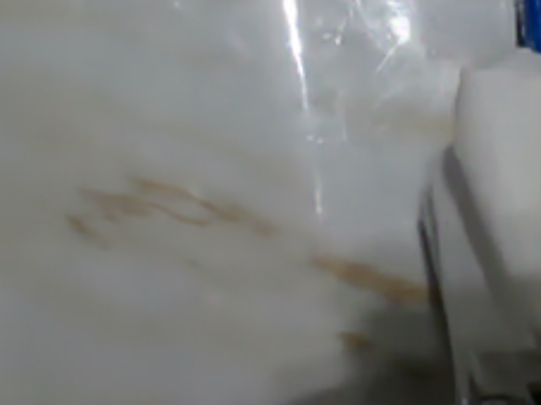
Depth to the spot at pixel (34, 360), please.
Depth: 40.1cm.
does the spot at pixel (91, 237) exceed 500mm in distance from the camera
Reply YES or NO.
NO
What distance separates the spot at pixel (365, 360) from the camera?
Around 39.1cm.
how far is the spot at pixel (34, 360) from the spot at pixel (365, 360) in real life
roughly 11.9cm
